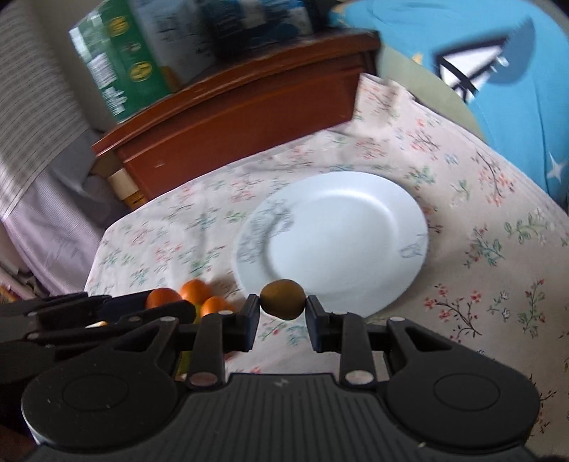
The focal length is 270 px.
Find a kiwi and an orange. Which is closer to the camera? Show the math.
Kiwi: at (283, 297), depth ~ 14.1 cm
Orange: at (159, 297), depth ~ 16.6 cm
Comparison: 14.1 < 16.6
Closer to the camera: kiwi
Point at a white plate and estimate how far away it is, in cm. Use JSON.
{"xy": [346, 235], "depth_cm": 27.3}
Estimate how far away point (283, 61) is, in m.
0.31
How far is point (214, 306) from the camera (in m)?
0.24
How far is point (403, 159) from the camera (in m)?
0.32
